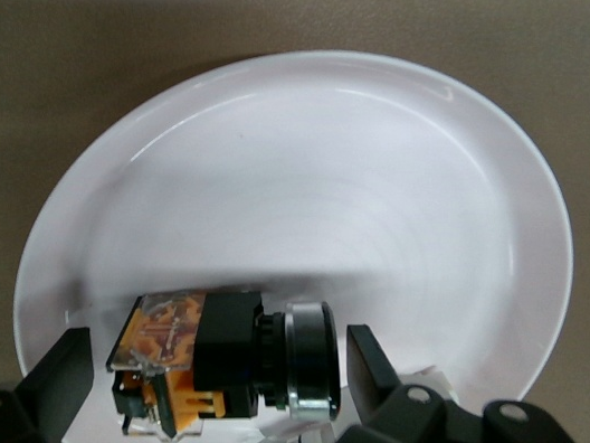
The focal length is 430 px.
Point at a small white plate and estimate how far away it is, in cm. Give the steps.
Position in the image: (354, 180)
Opposite edges: (21, 263), (566, 216)
Apparent size = sqrt((566 - 21)^2 + (263 - 216)^2) = 547 px
True size ≈ 16.7 cm
Distance = focal length * true size / apparent size = 430 * 16.7 / 547 = 13.1 cm
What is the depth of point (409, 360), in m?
0.175
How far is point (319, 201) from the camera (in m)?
0.146
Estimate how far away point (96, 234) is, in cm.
13.9
